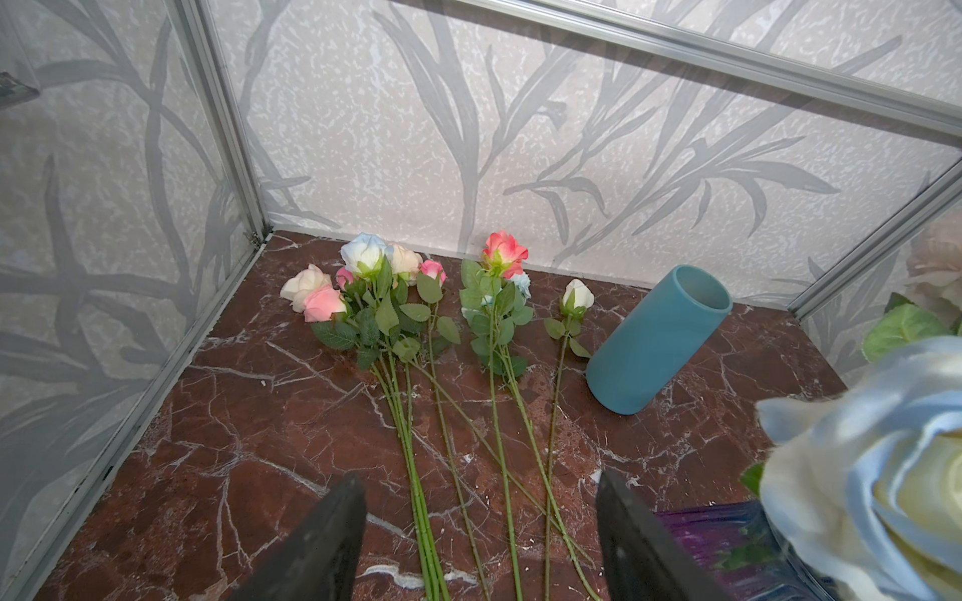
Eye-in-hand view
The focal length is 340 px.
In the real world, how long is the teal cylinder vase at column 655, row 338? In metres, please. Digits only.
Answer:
0.220
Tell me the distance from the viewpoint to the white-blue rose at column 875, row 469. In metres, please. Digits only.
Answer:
0.088
